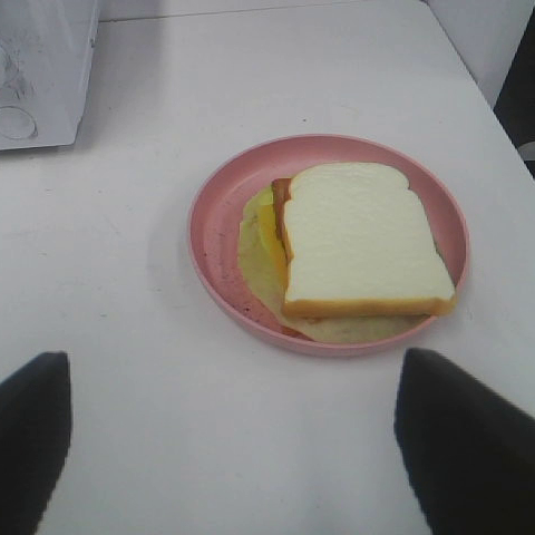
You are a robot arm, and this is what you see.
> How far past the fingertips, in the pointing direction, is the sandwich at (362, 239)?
~0.260 m
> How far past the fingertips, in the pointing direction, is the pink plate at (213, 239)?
~0.321 m
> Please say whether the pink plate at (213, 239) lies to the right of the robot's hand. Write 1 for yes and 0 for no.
0
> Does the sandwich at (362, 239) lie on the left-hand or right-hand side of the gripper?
Right
